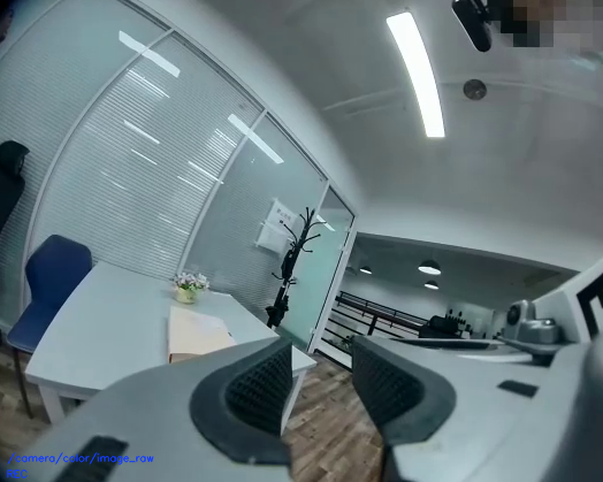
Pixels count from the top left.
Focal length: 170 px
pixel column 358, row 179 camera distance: 2.65 m
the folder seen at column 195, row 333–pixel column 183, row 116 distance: 1.36 m
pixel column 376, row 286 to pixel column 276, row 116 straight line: 5.72 m
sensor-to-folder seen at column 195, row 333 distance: 0.53 m
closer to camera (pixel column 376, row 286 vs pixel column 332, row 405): Pixel column 332, row 405
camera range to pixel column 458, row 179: 1.94 m
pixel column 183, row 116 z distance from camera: 0.98 m
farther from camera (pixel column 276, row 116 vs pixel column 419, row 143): Pixel column 419, row 143
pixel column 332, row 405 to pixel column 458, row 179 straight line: 3.38 m
